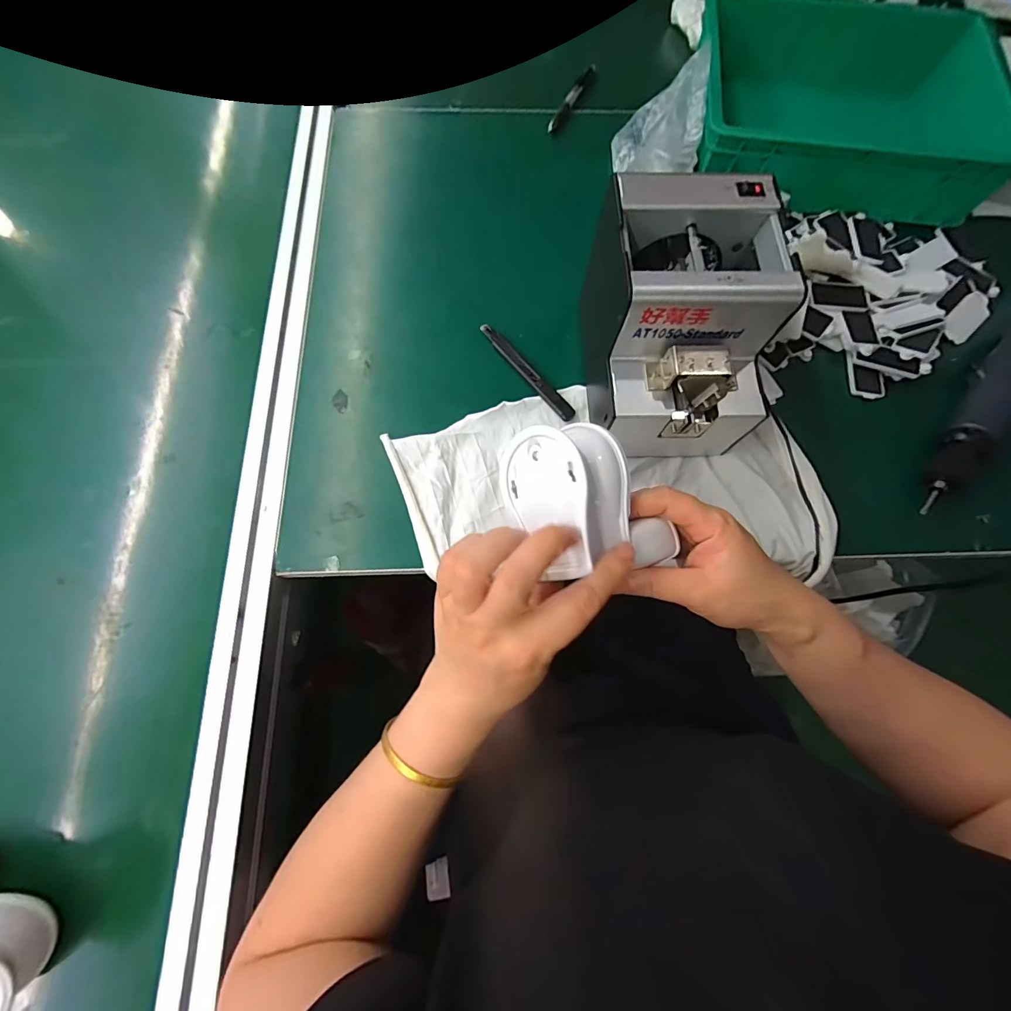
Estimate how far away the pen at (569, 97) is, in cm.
56.3
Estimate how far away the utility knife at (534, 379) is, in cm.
43.9
